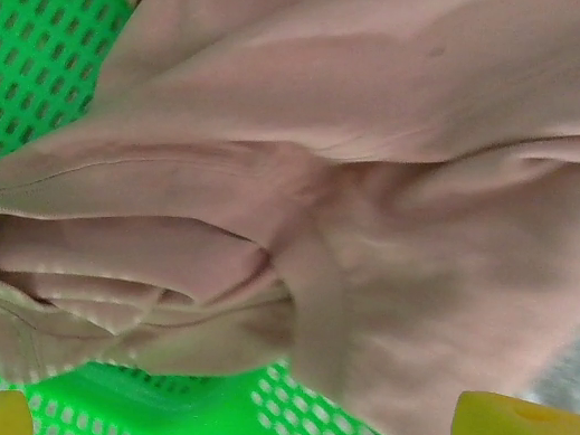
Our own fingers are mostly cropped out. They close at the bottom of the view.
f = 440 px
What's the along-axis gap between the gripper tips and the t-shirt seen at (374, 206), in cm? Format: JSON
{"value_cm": 7.9}
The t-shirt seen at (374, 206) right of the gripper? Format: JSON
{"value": true}
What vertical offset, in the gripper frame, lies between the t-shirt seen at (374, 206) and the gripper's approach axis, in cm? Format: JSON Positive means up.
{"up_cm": 1.9}
